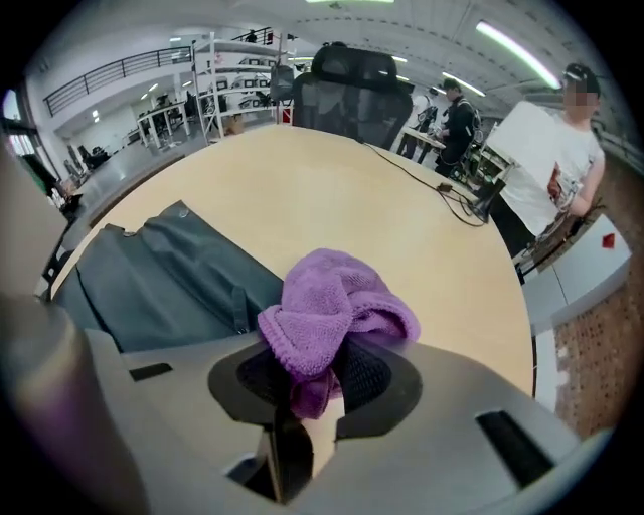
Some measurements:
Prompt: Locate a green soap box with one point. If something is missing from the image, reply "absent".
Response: absent

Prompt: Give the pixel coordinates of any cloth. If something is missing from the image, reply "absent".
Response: (332, 302)

